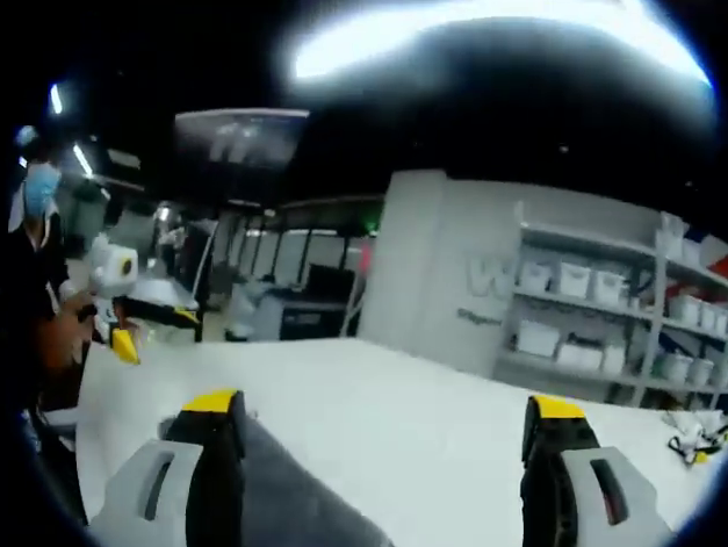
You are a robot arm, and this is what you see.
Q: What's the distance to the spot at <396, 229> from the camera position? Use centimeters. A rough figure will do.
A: The spot at <396, 229> sits about 301 centimeters away.
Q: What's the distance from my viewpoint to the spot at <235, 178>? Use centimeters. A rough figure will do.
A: I'd say 66 centimeters.
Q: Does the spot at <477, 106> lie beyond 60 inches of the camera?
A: Yes
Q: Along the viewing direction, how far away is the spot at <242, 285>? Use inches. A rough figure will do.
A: Close to 101 inches.
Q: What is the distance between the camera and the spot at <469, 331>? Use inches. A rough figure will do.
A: The camera is 92 inches from the spot at <469, 331>.
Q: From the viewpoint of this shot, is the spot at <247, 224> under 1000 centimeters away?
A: Yes
